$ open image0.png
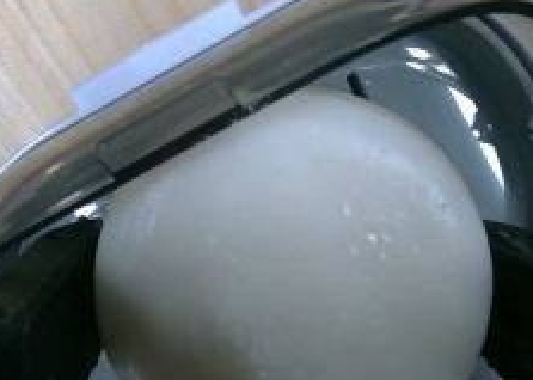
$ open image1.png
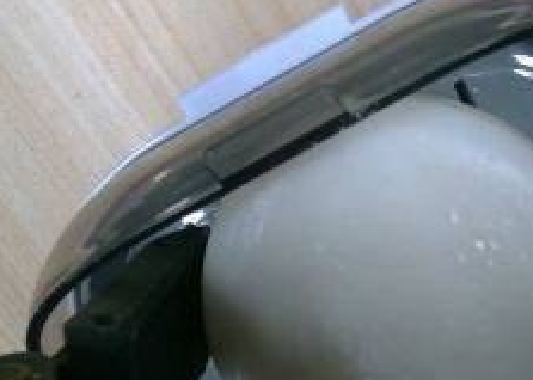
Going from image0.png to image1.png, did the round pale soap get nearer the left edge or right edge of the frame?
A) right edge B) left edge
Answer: A)
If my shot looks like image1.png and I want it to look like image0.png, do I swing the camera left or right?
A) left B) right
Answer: B)
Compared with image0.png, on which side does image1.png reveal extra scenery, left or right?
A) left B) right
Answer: A)
